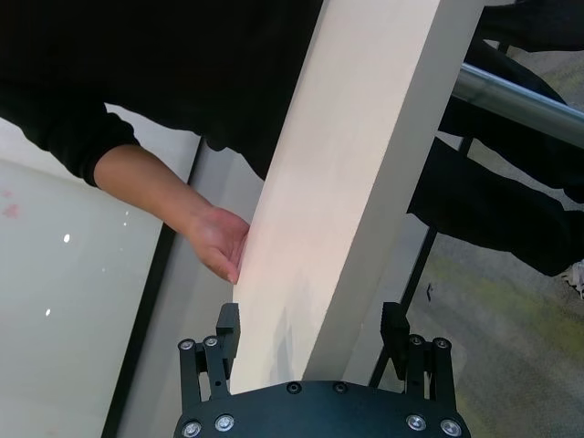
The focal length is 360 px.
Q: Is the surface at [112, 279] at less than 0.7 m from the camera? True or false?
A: false
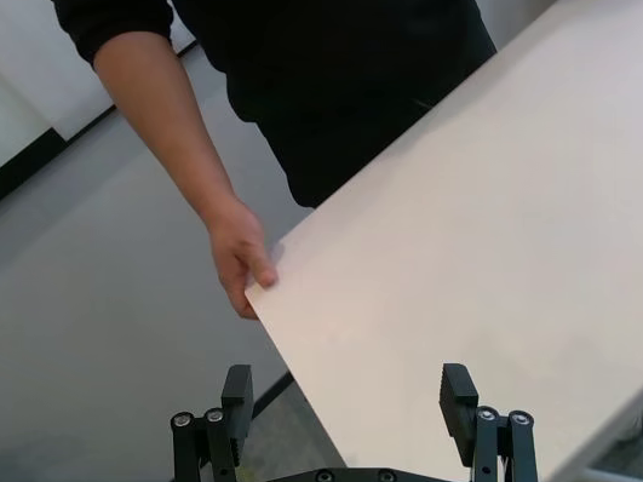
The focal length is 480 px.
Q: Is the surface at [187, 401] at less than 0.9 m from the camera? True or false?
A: false
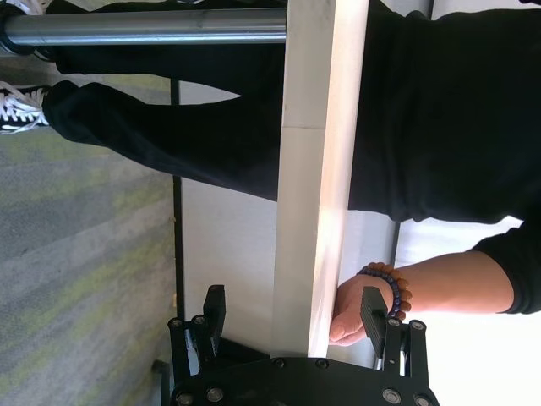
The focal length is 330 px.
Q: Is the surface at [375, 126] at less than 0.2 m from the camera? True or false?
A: false
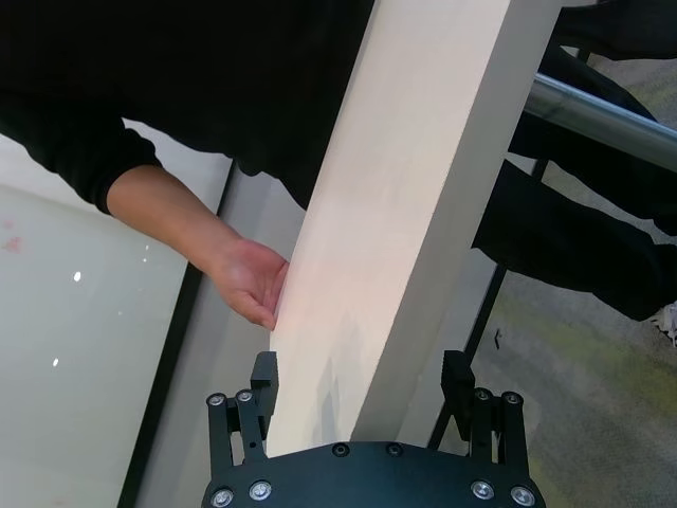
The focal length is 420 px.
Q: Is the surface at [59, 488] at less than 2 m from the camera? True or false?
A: true
